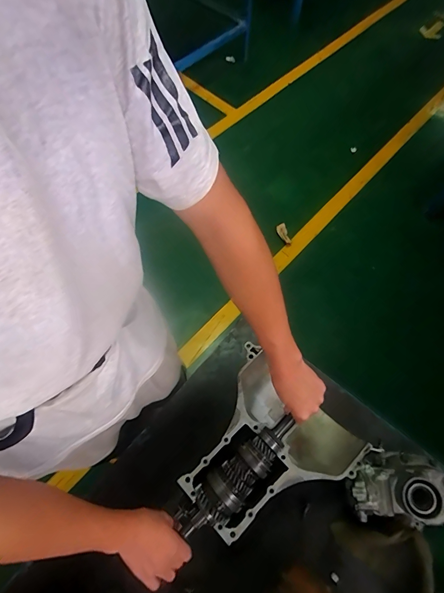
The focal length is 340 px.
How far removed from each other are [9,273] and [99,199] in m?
0.101

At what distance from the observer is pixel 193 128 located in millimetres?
330

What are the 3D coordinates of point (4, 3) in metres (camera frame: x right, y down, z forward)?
(-0.126, -0.170, 0.200)

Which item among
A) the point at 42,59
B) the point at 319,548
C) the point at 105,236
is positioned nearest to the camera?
the point at 42,59

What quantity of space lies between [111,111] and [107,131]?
0.056 ft

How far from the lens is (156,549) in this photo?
53.0 cm

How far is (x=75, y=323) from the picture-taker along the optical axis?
0.336 meters

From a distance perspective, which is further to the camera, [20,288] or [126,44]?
[20,288]

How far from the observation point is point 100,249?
13.62 inches

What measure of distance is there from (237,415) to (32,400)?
38.2 centimetres

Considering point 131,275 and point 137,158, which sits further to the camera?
point 131,275

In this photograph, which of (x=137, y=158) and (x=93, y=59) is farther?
(x=137, y=158)

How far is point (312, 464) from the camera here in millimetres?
666

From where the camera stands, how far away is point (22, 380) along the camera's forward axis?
34.6 centimetres

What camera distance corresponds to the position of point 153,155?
1.031 feet

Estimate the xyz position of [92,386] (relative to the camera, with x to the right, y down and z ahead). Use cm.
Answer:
(-16.5, 11.5, 43.3)

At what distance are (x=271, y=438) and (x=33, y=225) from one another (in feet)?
1.704

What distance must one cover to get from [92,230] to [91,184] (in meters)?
0.044

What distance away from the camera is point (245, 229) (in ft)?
1.376

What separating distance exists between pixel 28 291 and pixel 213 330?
1.233m

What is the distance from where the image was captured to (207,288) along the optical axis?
1579mm

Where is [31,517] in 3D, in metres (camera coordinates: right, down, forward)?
(-0.221, 0.256, 0.392)

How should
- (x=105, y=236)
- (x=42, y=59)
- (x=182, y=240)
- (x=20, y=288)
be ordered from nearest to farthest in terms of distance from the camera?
(x=42, y=59)
(x=20, y=288)
(x=105, y=236)
(x=182, y=240)
